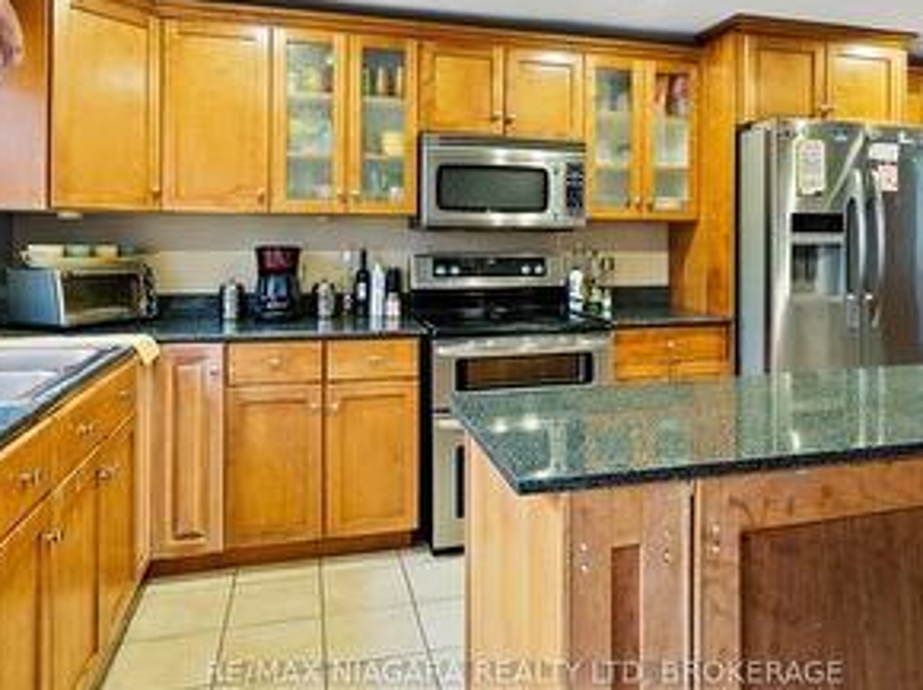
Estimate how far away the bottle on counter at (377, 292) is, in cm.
353.1
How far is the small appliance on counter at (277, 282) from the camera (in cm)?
341.0
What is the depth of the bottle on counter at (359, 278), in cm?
357.2
